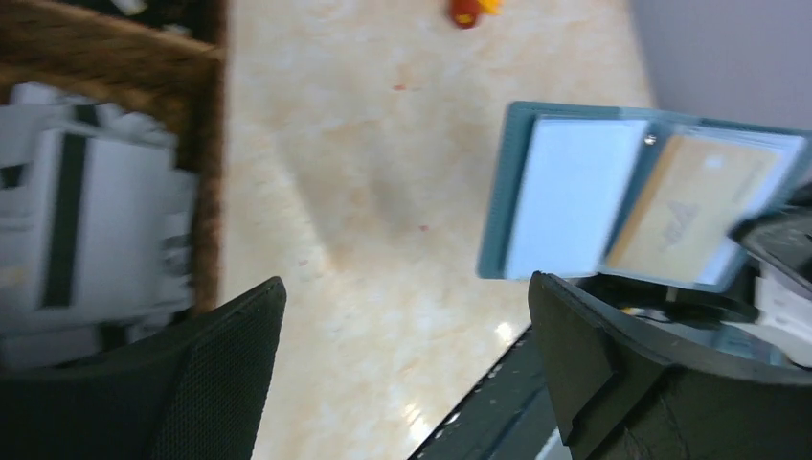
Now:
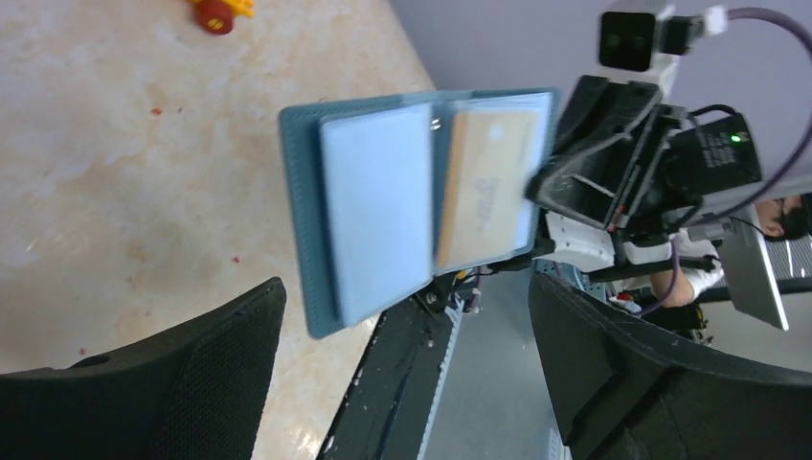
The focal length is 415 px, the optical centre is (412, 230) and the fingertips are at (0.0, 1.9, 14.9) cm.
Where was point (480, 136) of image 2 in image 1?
[691, 161]
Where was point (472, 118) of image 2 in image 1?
[688, 143]
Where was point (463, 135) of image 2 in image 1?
[672, 156]
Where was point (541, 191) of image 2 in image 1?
[751, 236]
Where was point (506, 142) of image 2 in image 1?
[723, 174]
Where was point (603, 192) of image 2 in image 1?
out of view
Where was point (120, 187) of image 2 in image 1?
[358, 143]
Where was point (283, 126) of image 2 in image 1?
[510, 114]
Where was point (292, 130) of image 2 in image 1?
[514, 119]
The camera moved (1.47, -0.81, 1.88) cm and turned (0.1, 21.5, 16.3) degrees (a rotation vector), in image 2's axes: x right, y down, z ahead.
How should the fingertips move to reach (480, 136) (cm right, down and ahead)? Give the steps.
Match in image 1: (691, 161)
Lens distortion: too large to triangulate
Depth by eye ≈ 20.3 cm
Right of the camera = (x − centre x) × depth ÷ focal length = (480 − 412) × 20.3 ÷ 415 = 3.3 cm
Down from the camera = (y − centre y) × depth ÷ focal length = (136 − 230) × 20.3 ÷ 415 = -4.6 cm
From the fingertips = (right, down, depth) − fingertips = (3.3, -4.6, 20.3) − (0.0, 1.9, 14.9) = (3.3, -6.5, 5.4) cm
Between the fingers? no
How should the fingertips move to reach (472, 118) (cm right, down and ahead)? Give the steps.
Match in image 1: (688, 143)
Lens distortion: too large to triangulate
Depth by eye ≈ 19.6 cm
Right of the camera = (x − centre x) × depth ÷ focal length = (472 − 412) × 19.6 ÷ 415 = 2.8 cm
Down from the camera = (y − centre y) × depth ÷ focal length = (118 − 230) × 19.6 ÷ 415 = -5.3 cm
From the fingertips = (right, down, depth) − fingertips = (2.8, -5.3, 19.6) − (0.0, 1.9, 14.9) = (2.8, -7.2, 4.7) cm
Between the fingers? no
